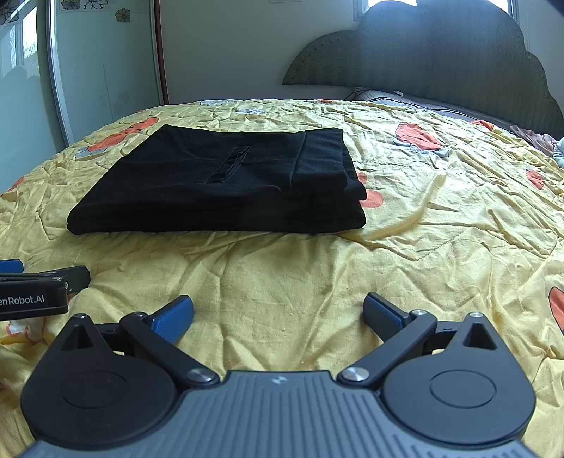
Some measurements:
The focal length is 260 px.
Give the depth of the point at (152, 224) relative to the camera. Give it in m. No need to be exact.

0.20 meters

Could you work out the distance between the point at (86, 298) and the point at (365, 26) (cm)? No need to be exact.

156 centimeters

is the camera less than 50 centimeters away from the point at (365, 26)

nope

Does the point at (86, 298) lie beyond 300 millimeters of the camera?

nope

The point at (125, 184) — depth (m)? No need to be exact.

0.23 meters

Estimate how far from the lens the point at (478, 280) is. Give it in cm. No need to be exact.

15 centimeters

